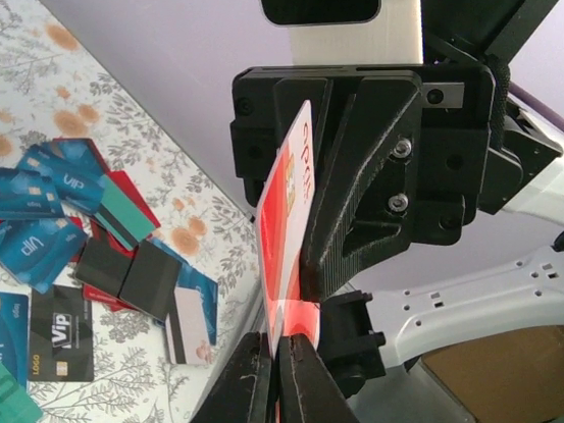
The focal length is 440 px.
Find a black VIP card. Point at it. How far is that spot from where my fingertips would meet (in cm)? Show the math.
Where the fingertips would meet: pixel (276, 357), depth ≈ 9.5 cm
Black VIP card: pixel (60, 321), depth ≈ 37.4 cm
Ahead = object depth - fingertip depth = 37.4 - 9.5 = 27.9 cm
Right of the fingertips ≈ -17.8 cm
Down from the fingertips ≈ 7.1 cm
Straight-line distance = √(ahead² + right² + down²) = √(27.9² + (-17.8)² + 7.1²) = 33.8 cm
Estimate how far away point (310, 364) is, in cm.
7.5
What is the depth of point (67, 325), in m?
0.376
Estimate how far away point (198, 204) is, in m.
0.618
